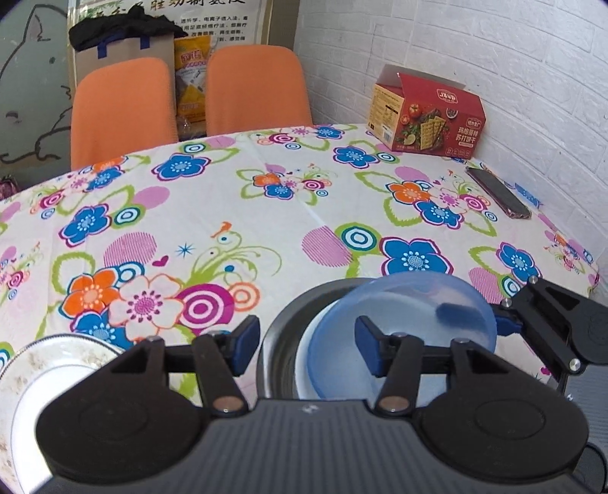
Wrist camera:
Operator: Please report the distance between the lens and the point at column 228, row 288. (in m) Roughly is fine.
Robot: About 0.23 meters.
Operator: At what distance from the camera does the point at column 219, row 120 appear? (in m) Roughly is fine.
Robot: About 0.79 meters.
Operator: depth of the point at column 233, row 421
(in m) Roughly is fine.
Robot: About 0.05 meters.
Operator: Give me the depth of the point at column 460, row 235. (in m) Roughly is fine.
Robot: About 0.34 meters.
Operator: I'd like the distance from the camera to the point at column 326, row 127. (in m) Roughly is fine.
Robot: About 0.55 meters.
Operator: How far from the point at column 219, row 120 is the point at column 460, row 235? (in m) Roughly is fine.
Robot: About 0.78 meters.
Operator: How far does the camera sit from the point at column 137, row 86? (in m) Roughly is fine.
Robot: About 0.60 meters.
